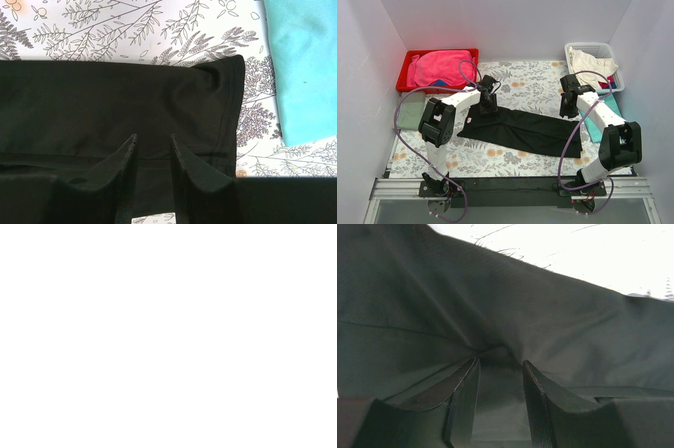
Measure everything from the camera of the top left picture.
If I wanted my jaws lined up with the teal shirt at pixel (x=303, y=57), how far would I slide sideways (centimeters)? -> right by 13
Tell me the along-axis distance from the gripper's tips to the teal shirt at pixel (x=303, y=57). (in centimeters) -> 8
